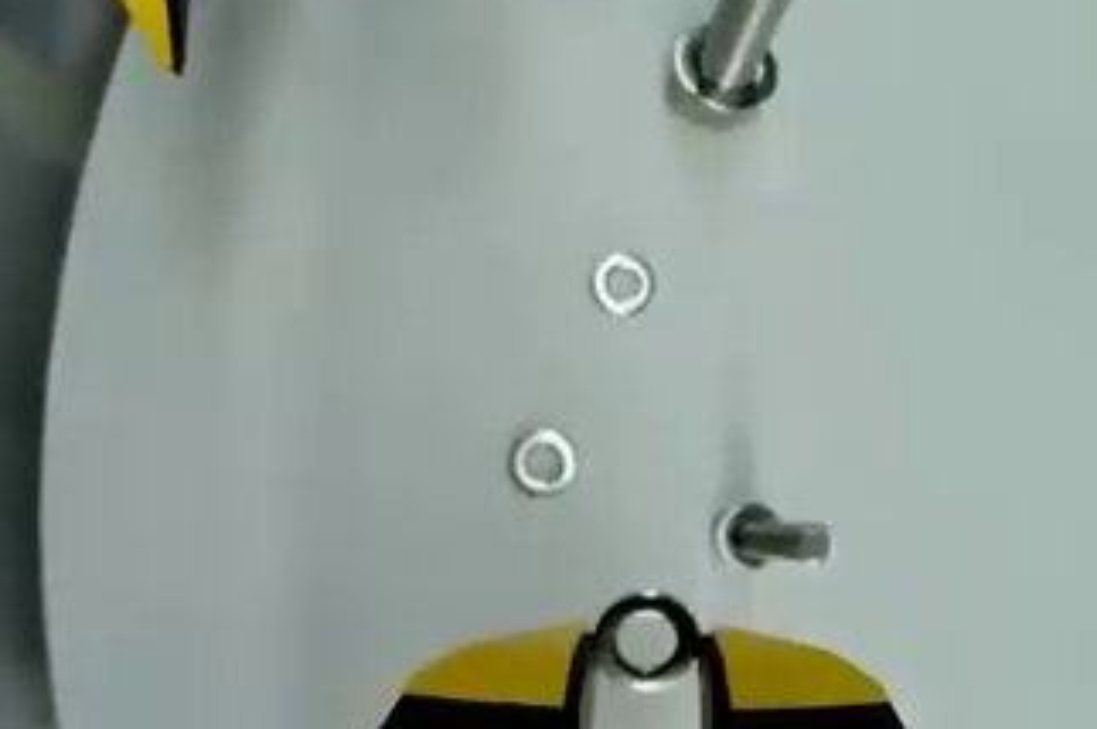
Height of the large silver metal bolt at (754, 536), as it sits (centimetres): 6
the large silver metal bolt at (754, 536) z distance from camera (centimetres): 19
